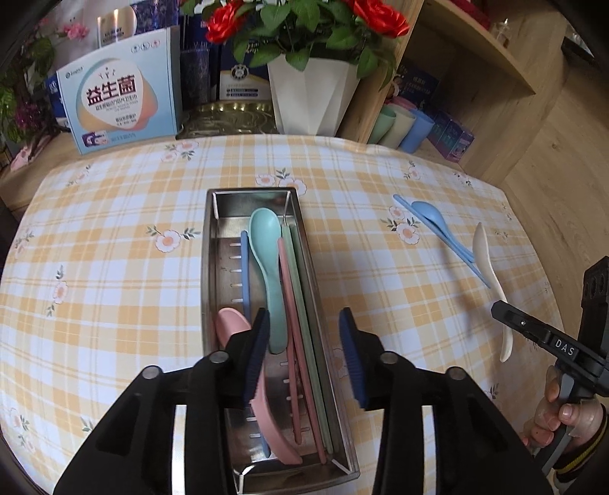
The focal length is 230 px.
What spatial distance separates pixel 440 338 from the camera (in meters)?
0.231

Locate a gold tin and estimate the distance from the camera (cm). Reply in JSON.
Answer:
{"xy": [228, 118], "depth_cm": 44.7}

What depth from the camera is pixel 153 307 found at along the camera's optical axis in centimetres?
19.1

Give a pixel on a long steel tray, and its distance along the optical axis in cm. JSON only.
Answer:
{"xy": [208, 267], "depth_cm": 18.5}

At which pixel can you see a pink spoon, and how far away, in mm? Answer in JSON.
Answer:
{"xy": [232, 324], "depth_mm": 176}

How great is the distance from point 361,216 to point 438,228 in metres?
0.139

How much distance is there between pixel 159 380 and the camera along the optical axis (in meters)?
0.060

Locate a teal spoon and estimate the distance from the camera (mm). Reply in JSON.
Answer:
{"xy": [267, 244], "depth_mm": 241}

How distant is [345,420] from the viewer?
0.139m

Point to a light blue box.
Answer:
(122, 99)

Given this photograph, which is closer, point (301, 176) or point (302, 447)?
point (302, 447)

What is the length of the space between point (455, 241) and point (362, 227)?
0.560ft

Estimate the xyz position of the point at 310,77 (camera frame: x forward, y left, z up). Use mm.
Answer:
(277, -11, 260)

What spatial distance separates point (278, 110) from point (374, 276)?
1.084ft

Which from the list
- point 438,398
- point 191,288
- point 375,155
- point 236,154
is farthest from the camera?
point 375,155

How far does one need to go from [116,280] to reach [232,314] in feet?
0.486

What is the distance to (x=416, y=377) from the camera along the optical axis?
0.211 ft

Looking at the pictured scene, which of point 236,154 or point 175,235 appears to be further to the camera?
point 236,154

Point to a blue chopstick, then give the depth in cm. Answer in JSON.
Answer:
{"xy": [246, 267], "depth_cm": 22.9}

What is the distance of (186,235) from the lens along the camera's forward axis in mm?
242

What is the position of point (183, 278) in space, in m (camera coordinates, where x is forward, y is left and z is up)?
(0.214, 0.121, -0.026)

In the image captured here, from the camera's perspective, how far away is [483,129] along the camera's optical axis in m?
0.450

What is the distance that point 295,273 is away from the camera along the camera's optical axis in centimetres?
22.3
